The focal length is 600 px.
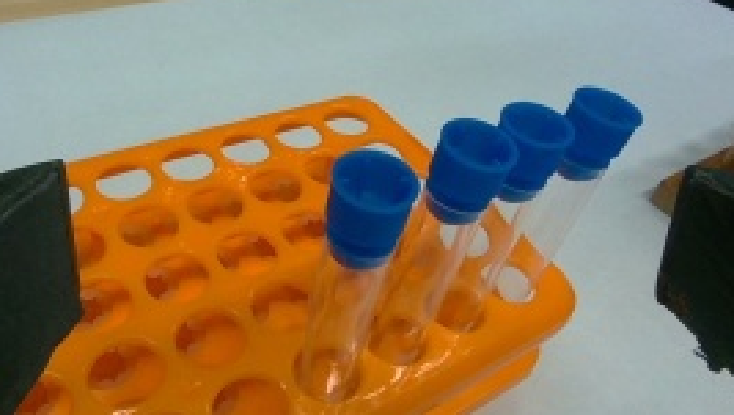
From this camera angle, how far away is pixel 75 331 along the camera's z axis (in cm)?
16.1

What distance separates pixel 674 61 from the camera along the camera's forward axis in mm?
455

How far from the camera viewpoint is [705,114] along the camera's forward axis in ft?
1.321

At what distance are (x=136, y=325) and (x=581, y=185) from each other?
0.121 metres

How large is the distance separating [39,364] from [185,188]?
0.123 meters

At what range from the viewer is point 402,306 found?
0.501 ft

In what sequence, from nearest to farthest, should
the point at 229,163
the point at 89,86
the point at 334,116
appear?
the point at 229,163
the point at 334,116
the point at 89,86

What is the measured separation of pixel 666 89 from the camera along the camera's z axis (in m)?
0.417

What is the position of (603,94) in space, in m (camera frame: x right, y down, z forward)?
(0.058, -0.028, 0.150)

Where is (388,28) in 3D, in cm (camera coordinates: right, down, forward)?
(1.5, -12.5, 41.2)

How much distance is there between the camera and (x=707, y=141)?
1.231ft

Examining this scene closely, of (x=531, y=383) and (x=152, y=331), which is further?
(x=531, y=383)

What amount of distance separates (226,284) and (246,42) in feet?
0.764

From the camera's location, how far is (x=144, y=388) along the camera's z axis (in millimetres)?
148

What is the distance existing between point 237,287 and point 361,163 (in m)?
0.076

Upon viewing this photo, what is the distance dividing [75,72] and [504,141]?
0.875ft

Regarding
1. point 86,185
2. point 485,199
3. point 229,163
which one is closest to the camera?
point 485,199

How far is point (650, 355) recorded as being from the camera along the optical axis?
0.246 m

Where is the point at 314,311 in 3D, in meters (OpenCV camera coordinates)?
(-0.012, 0.023, 0.134)

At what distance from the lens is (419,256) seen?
0.143 meters

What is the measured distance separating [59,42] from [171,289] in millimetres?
228

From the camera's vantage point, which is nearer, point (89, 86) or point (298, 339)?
point (298, 339)

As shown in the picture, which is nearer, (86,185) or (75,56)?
(86,185)
